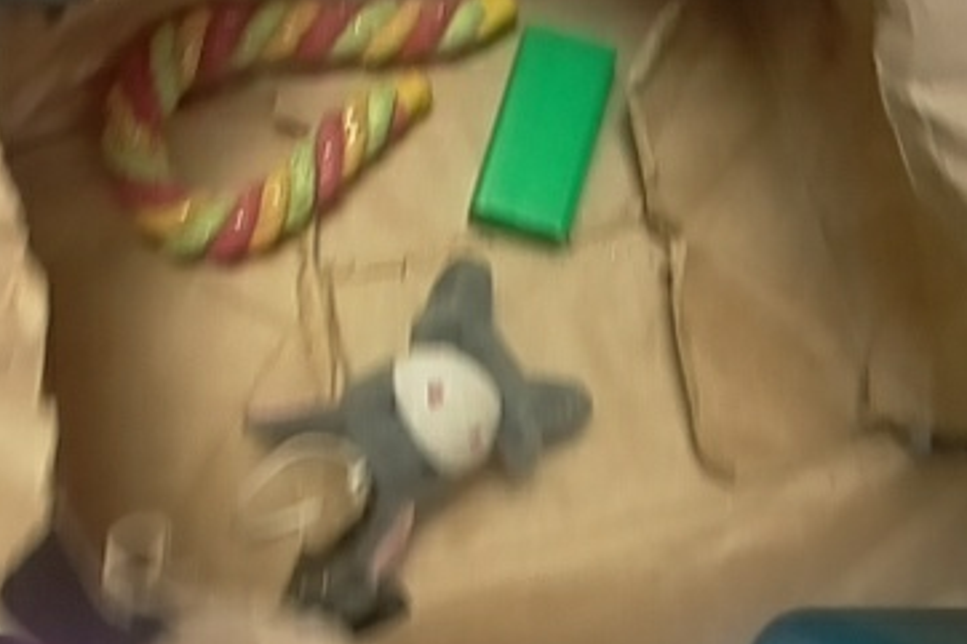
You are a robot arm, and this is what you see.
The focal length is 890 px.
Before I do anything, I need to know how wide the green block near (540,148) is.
I'd say 3.0 centimeters.
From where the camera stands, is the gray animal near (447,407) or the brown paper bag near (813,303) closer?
The gray animal.
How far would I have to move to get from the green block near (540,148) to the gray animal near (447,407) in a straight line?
They're about 8.9 centimeters apart.
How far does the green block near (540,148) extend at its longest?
6.1 centimeters, roughly.
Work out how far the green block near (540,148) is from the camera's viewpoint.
25.7 centimeters.
